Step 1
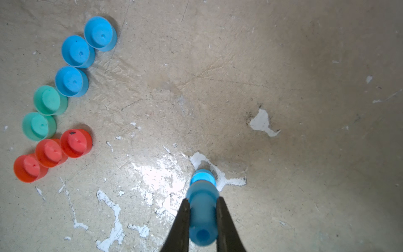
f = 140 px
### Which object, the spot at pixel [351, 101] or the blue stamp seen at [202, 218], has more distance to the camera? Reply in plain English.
The spot at pixel [351, 101] is the farther one.

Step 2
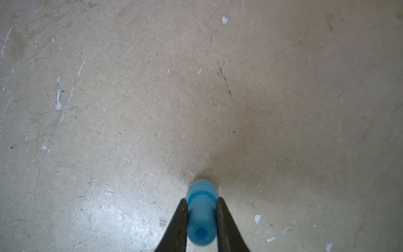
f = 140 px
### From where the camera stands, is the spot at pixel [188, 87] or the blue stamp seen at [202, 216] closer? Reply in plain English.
The blue stamp seen at [202, 216] is closer to the camera.

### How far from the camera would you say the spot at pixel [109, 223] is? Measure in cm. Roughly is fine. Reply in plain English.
Roughly 12 cm.

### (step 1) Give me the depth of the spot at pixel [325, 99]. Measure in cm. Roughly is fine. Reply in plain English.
That's 14 cm.

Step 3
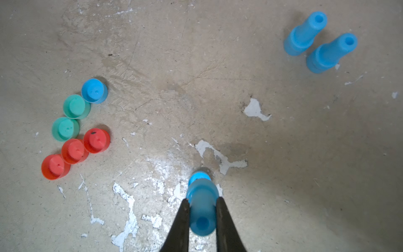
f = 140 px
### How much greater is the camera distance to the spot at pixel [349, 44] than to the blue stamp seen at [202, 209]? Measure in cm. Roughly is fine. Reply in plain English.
Around 5 cm, I think.

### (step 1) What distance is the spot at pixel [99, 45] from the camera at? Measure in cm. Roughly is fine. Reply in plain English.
Its depth is about 14 cm.

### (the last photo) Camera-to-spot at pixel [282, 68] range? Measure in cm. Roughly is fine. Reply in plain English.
It's 17 cm away.

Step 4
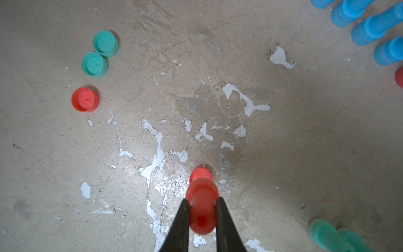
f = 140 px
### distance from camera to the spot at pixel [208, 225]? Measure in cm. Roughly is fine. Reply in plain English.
Close to 8 cm.

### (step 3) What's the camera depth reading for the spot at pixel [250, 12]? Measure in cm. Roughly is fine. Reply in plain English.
Depth: 18 cm.

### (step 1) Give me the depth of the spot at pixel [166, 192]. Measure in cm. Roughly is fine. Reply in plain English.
The camera is 15 cm from the spot at pixel [166, 192].

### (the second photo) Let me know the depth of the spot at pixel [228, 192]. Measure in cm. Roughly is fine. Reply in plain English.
I'd say 12 cm.

